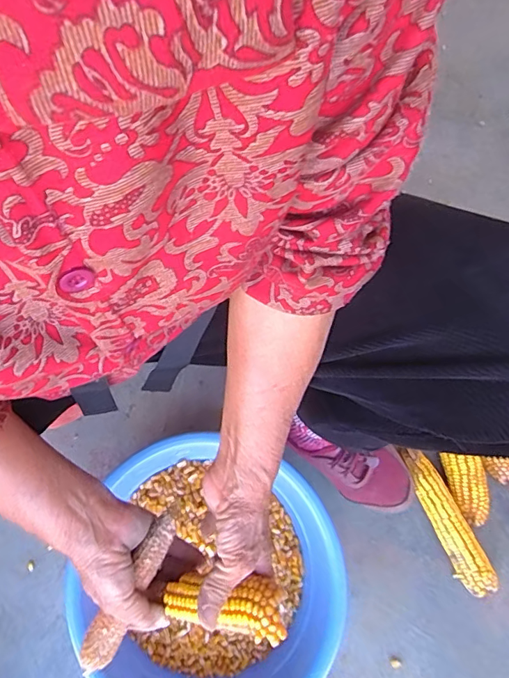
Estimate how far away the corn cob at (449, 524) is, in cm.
63.0
